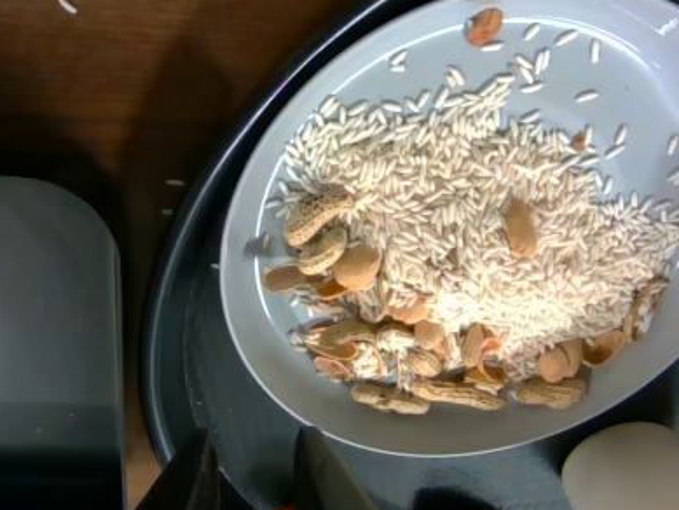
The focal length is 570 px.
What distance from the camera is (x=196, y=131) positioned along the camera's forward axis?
19.1 cm

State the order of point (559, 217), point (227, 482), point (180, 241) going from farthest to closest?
point (227, 482)
point (559, 217)
point (180, 241)

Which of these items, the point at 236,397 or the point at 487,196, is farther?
the point at 236,397

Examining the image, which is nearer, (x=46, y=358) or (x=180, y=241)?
(x=180, y=241)

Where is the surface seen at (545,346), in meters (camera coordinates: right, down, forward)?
(0.082, 0.037, 0.242)

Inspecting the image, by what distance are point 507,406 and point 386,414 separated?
0.05m

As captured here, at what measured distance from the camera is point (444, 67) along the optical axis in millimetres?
183

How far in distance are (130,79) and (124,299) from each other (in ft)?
0.29

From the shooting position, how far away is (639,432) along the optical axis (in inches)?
10.89

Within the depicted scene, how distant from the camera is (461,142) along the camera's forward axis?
0.631ft

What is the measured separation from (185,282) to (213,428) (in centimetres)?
8.6

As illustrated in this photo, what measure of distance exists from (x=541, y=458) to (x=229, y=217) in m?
0.21

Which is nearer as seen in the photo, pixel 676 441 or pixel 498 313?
pixel 498 313

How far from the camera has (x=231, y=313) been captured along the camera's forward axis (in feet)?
0.65

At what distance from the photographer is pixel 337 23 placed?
16.4 cm

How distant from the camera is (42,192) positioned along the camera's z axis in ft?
0.63

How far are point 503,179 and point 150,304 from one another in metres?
0.13

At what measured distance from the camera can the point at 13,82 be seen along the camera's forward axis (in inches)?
6.83

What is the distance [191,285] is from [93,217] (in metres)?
0.04

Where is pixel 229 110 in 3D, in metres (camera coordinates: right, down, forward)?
(-0.038, -0.049, 0.189)

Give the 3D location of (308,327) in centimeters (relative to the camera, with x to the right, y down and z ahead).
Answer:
(-1.3, 2.9, 22.5)

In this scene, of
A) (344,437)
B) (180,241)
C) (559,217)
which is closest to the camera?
(180,241)

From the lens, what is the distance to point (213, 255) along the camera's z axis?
0.666 feet
